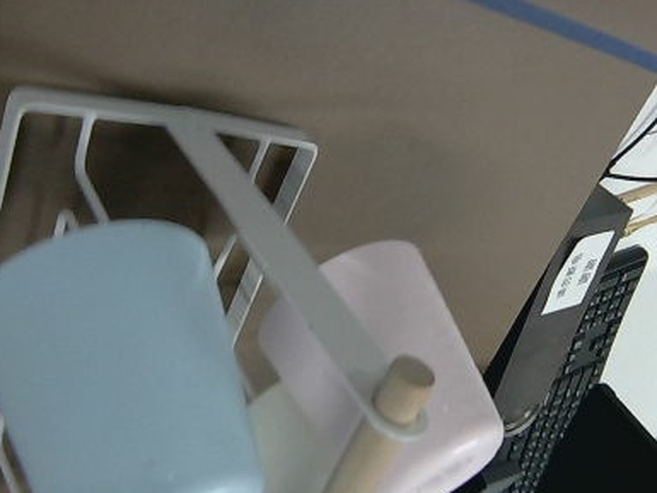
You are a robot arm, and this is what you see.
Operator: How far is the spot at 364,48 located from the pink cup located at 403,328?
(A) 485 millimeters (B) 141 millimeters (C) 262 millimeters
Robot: (B)
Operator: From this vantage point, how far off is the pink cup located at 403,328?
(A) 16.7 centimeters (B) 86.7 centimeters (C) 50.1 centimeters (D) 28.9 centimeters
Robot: (D)
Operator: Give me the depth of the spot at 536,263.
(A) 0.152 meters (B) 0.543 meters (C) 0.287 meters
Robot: (B)
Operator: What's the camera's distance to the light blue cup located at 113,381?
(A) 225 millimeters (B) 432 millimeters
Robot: (A)
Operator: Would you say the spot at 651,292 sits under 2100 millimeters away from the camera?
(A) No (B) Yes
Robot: (B)
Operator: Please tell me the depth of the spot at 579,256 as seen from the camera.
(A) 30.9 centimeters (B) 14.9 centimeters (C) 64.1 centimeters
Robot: (C)
